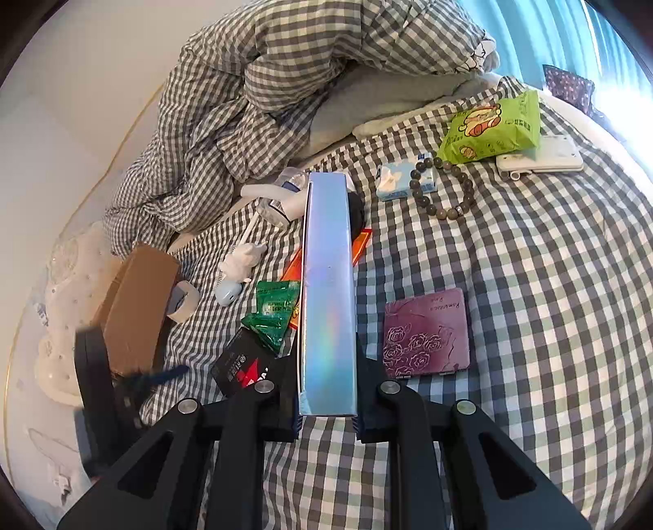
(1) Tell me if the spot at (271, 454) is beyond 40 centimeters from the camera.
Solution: no
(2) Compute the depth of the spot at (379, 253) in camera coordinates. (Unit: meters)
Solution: 0.252 meters
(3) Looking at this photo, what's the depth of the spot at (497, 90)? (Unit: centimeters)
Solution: 21.7 centimeters
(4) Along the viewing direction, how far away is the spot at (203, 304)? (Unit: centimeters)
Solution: 41.3 centimeters
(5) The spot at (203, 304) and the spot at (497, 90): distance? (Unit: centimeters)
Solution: 58.8 centimeters
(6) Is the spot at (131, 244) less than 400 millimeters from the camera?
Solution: no
